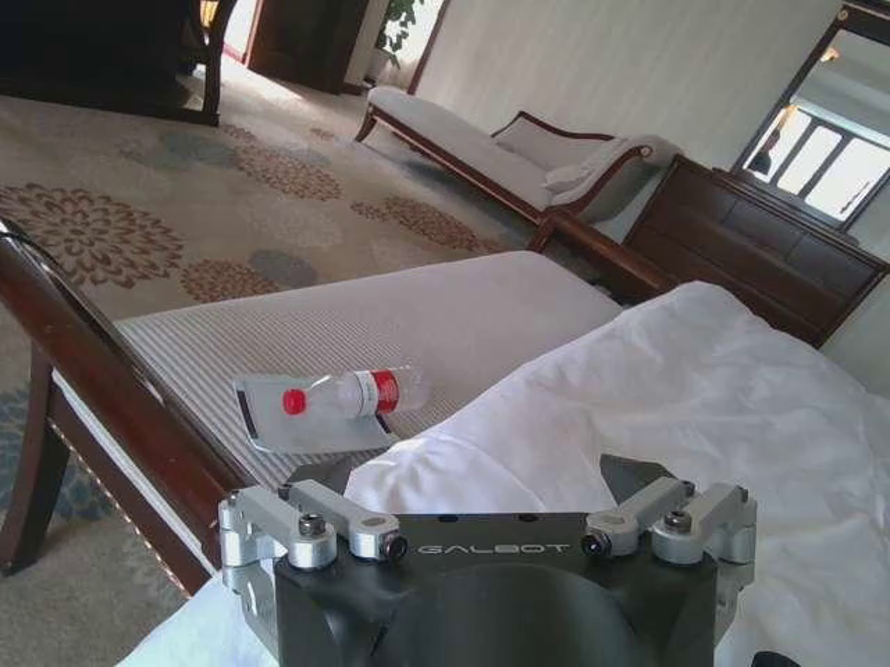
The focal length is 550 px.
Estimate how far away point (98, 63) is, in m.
2.54
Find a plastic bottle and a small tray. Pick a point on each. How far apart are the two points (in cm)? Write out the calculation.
Plastic bottle: at (355, 393), depth ~ 71.8 cm
Small tray: at (299, 423), depth ~ 68.6 cm
Gap across the image ~ 7.3 cm
Depth gap = 71.8 - 68.6 = 3.2 cm
Straight-line distance = sqrt(gap across the image**2 + depth gap**2) = sqrt(7.3**2 + 3.2**2) = 8.0 cm
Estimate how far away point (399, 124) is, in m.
3.50
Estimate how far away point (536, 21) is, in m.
3.64
